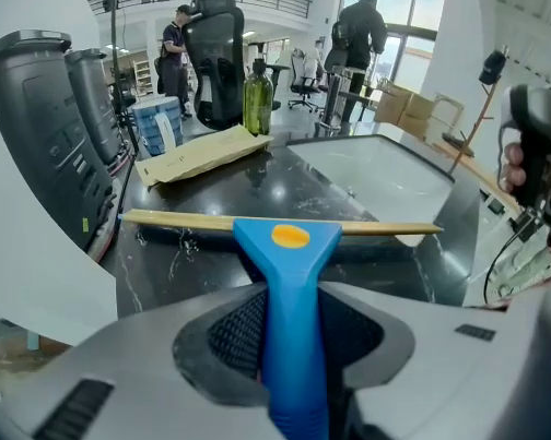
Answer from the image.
farther from lens, the squeegee seen at [290, 248] or the spot at [266, 175]	spot at [266, 175]
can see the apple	No.
